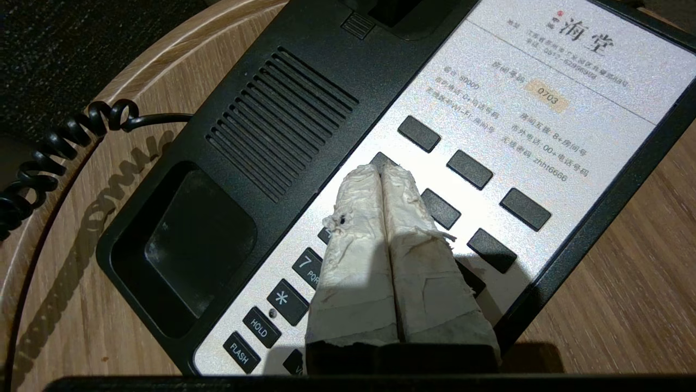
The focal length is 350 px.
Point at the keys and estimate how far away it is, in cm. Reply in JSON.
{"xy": [470, 168], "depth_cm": 12.3}
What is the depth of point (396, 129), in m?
0.13
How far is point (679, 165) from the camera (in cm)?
15.5
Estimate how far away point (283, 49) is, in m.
0.15
